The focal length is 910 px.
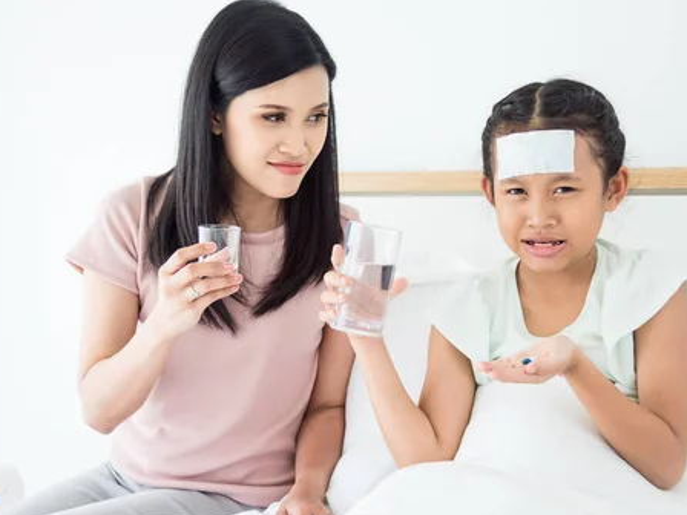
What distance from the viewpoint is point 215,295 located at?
4.41 ft

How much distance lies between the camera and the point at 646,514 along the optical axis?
1.15 m

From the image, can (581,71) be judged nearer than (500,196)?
No

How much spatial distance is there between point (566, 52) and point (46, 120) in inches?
57.9

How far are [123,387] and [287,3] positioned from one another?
3.70ft

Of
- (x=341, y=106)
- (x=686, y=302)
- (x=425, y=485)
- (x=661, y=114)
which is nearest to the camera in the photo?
(x=425, y=485)

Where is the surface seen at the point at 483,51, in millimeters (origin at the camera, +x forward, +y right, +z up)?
(1973, 307, 451)

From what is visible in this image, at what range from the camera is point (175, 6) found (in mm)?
2379

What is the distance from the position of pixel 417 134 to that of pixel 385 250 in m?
0.88

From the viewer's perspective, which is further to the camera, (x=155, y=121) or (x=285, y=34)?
(x=155, y=121)

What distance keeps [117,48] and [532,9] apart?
115cm

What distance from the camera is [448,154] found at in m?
2.03

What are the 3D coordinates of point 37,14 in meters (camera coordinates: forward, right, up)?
(2.56, -0.86, 0.68)

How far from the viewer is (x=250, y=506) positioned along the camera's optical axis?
1.56 metres

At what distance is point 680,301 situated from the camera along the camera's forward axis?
1.39 metres

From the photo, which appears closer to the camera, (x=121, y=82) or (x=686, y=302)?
(x=686, y=302)

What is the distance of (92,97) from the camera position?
98.3 inches

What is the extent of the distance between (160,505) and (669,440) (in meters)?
0.79

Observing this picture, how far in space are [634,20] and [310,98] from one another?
752 mm

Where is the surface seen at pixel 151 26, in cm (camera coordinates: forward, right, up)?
(241, -51, 61)

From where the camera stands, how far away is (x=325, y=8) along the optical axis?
2.17 metres

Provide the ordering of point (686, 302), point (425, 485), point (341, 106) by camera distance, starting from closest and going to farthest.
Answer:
point (425, 485), point (686, 302), point (341, 106)

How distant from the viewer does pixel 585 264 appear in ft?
4.97
